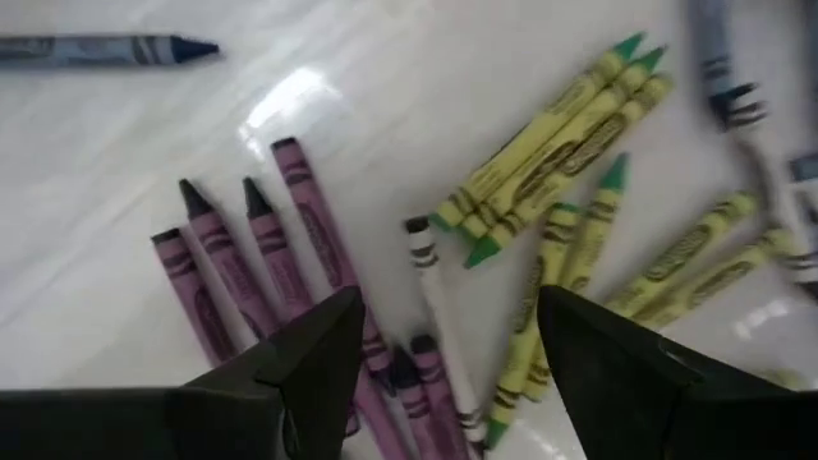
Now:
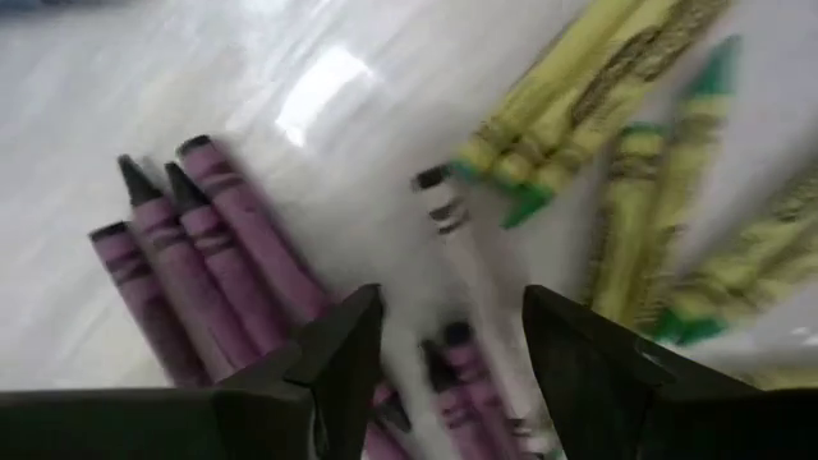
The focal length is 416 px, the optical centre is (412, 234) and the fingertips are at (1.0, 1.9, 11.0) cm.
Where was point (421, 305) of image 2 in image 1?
[397, 320]
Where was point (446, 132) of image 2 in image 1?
[428, 195]
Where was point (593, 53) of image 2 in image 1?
[535, 152]
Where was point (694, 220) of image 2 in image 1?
[597, 274]
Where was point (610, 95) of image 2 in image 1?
[544, 183]
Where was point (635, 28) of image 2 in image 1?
[564, 139]
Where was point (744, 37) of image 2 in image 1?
[632, 155]
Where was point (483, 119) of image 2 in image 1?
[455, 189]
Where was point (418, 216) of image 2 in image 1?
[404, 253]
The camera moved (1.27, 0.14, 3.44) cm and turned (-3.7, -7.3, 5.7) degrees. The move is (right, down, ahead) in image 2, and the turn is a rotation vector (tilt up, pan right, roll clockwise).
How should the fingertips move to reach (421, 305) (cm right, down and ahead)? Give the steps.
Same point in image 1: (397, 320)
Lens distortion: small
Without the rotation = (397, 320) rotated by (3.7, 7.3, -5.7) degrees = (457, 291)
Disparity in x = 457 − 421 = 36 px
Pixels from centre = 457 − 412 = 45 px
Depth = (focal length × move right − pixels from centre × move ahead) / disparity = (416 × 1.27 − 45 × 3.44) / 36 = (528.32 − 154.8) / 36 = 373.52 / 36 = 10.4 cm
Right of the camera = (x − centre x) × depth / focal length = (421 − 412) × 10.4 / 416 = 0.2 cm
Down from the camera = (y − centre y) × depth / focal length = (305 − 234) × 10.4 / 416 = 1.8 cm
From the fingertips = (right, down, depth) − fingertips = (0.2, 1.8, 10.4) − (1.0, 1.9, 11.0) = (-0.8, -0.1, -0.6) cm
Between the fingers? yes
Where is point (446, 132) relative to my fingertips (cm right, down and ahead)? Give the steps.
Same point in image 1: (428, 195)
Lens distortion: small
Without the rotation = (428, 195) rotated by (3.7, 7.3, -5.7) degrees = (477, 163)
Disparity in x = 477 − 446 = 31 px
Pixels from centre = 477 − 412 = 65 px
Depth = (focal length × move right − pixels from centre × move ahead) / disparity = (416 × 1.27 − 65 × 3.44) / 31 = (528.32 − 223.6) / 31 = 304.72 / 31 = 9.8 cm
Right of the camera = (x − centre x) × depth / focal length = (446 − 412) × 9.8 / 416 = 0.8 cm
Down from the camera = (y − centre y) × depth / focal length = (132 − 234) × 9.8 / 416 = -2.4 cm
From the fingertips = (right, down, depth) − fingertips = (0.8, -2.4, 9.8) − (1.0, 1.9, 11.0) = (-0.2, -4.3, -1.2) cm
Between the fingers? no
